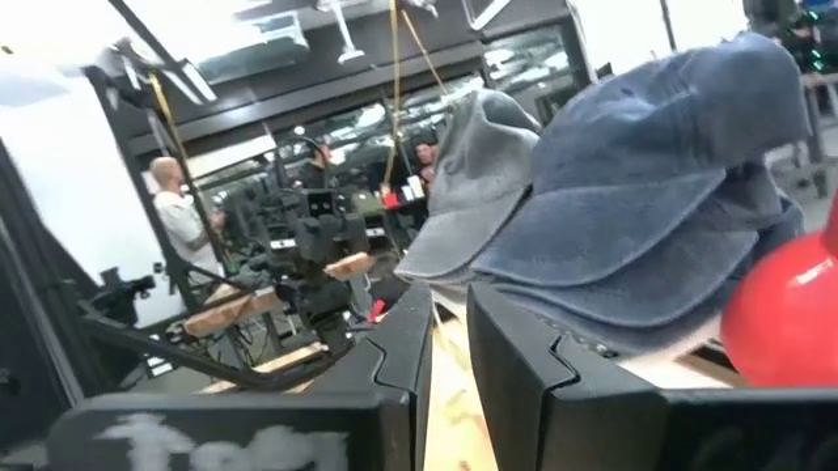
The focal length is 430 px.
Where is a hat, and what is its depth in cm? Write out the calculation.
Pixel: (481, 165)
Opposite edges: (447, 272), (508, 95)
Apparent size = √((508 - 447)² + (272 - 95)²) = 187 px
Actual size ≈ 18.1 cm
Depth = focal length · actual size / apparent size = 430 · 18.1 / 187 = 41.6 cm
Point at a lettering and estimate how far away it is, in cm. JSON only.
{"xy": [280, 450], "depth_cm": 3.6}
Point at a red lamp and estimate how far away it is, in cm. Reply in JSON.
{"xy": [781, 309], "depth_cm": 20.1}
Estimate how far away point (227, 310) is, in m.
1.711
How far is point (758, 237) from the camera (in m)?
0.260
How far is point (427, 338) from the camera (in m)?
0.078
